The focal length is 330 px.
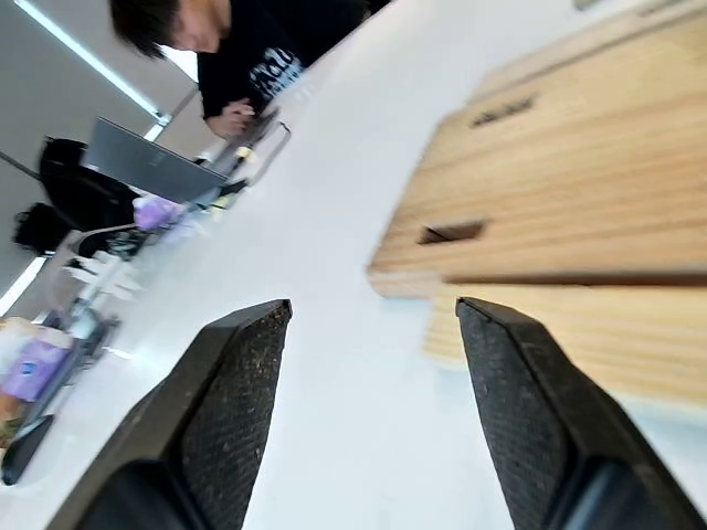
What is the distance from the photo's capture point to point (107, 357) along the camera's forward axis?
538mm

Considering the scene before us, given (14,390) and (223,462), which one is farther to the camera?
(14,390)

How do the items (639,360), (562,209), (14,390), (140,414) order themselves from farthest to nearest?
(14,390)
(562,209)
(639,360)
(140,414)

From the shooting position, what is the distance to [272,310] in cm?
9.0

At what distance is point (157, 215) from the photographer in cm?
93.3

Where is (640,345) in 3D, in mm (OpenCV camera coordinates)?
(80, 17, 96)

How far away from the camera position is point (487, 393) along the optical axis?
8.1 cm

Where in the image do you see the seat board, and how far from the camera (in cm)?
[574,189], 13.5 cm

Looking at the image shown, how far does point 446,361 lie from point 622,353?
0.176 feet

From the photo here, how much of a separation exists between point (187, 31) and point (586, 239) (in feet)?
3.578

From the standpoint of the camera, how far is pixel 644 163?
122 millimetres

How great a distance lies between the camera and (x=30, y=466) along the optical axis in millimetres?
484

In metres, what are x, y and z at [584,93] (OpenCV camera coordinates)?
(0.107, -0.093, 0.161)

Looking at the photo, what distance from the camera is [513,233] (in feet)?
0.466

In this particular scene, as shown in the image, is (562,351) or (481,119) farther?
(481,119)

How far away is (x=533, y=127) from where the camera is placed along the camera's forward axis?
17.1 centimetres

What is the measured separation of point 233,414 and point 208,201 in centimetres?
71.6

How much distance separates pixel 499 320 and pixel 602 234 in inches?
2.86
